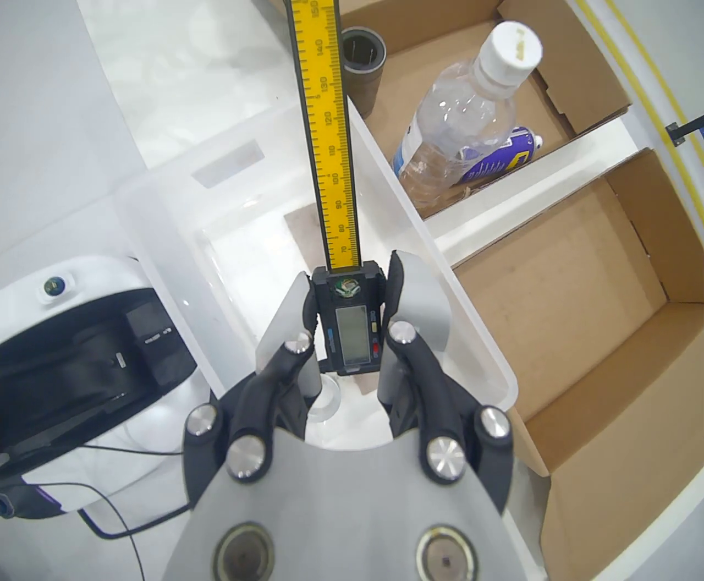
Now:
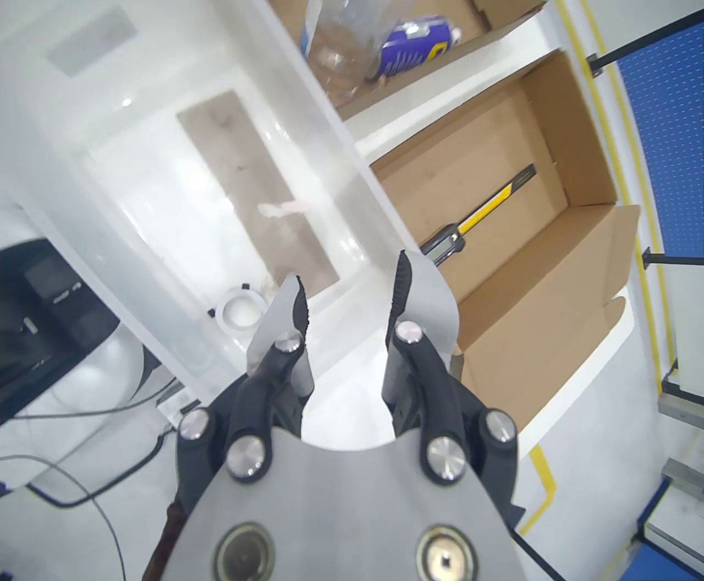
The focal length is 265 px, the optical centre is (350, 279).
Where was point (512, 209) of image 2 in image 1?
[602, 304]
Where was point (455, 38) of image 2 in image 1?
[537, 145]
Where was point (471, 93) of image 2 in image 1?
[552, 190]
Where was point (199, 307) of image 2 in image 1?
hidden
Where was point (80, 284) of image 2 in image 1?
[171, 328]
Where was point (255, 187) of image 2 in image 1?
hidden
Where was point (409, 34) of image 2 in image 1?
[492, 146]
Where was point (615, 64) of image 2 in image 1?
[698, 132]
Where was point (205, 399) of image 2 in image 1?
hidden
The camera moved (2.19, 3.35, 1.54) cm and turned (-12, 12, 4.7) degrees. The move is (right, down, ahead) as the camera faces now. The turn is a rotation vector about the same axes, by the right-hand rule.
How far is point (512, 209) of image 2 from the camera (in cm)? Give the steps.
In image 1: (602, 304)
Lens distortion: too large to triangulate
Depth by eye ≈ 36.0 cm
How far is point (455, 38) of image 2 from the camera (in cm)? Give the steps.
In image 1: (537, 145)
Lens distortion: too large to triangulate
Depth by eye ≈ 27.0 cm
